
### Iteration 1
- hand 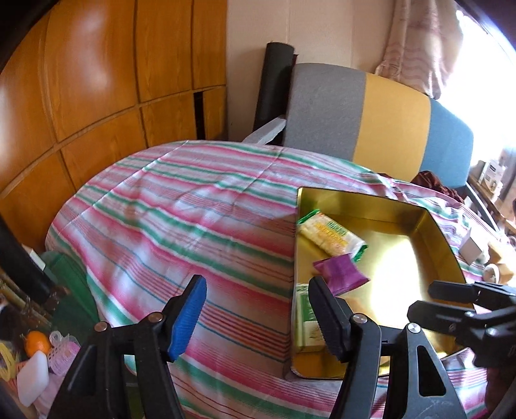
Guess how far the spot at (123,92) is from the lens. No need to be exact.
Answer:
19 in.

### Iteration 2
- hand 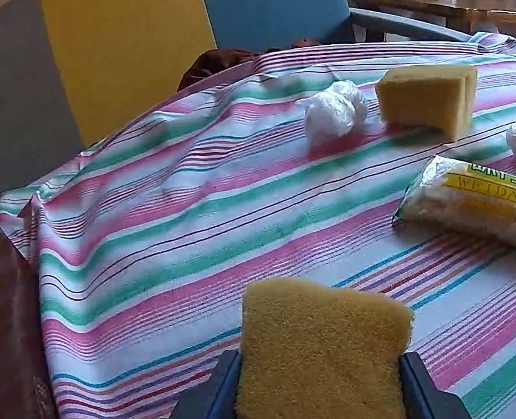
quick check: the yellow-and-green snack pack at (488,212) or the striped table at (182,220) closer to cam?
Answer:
The yellow-and-green snack pack.
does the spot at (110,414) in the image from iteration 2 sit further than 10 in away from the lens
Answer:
No.
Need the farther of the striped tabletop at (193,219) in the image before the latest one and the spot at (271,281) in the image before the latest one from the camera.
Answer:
The striped tabletop at (193,219) in the image before the latest one.
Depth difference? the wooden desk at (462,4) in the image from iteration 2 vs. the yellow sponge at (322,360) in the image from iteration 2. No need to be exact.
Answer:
26 in.
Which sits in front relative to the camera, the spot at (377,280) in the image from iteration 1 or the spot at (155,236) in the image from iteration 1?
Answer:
The spot at (377,280) in the image from iteration 1.
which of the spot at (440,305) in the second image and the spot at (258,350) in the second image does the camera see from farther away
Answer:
The spot at (440,305) in the second image.
